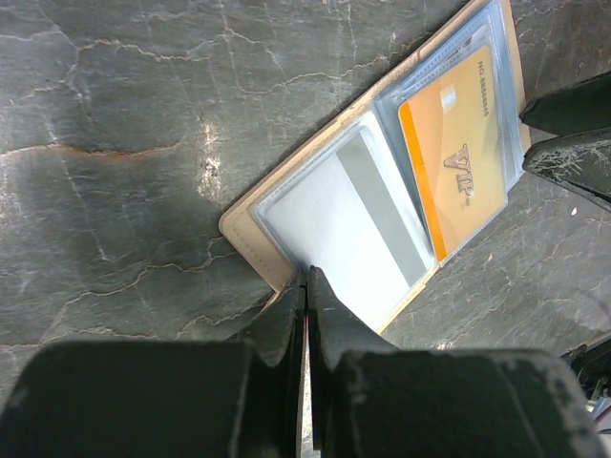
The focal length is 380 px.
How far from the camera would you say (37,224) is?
0.335 feet

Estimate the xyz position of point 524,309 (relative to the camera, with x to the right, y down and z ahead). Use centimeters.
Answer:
(16.3, 6.1, 28.3)

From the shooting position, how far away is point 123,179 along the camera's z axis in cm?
11.0

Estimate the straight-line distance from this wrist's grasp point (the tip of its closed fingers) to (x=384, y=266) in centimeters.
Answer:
4.3

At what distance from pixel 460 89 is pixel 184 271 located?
0.441 feet

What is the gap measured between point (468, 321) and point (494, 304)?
2.7 centimetres

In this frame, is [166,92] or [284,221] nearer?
[166,92]

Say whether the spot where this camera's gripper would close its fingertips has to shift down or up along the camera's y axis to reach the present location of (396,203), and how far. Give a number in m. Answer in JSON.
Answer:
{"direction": "up", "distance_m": 0.031}

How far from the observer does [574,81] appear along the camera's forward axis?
21.9cm

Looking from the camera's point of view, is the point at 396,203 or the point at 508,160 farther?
the point at 508,160

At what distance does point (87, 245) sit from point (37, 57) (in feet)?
0.17

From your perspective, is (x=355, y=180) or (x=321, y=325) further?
(x=355, y=180)

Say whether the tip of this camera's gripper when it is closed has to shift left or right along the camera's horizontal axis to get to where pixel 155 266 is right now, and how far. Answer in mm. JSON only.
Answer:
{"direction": "left", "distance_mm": 50}

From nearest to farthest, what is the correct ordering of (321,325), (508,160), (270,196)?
(321,325), (270,196), (508,160)

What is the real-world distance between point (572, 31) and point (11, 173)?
0.26 metres

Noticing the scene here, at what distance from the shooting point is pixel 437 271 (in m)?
0.21

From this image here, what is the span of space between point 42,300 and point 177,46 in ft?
0.28

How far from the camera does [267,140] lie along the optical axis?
0.13 meters

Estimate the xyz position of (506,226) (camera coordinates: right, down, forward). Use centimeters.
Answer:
(12.1, -0.2, 23.0)

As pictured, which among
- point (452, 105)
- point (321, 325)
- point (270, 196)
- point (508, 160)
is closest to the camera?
point (321, 325)

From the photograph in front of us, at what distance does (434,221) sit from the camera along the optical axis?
176 mm

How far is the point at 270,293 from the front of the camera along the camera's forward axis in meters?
0.15

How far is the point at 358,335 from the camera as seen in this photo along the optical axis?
0.273ft

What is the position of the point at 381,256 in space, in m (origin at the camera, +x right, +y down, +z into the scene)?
(0.032, 0.012, 0.171)

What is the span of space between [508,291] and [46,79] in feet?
0.90

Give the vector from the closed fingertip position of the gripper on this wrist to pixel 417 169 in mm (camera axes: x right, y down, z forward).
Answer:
(47, -46, 10)

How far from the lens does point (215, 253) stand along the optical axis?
0.13 metres
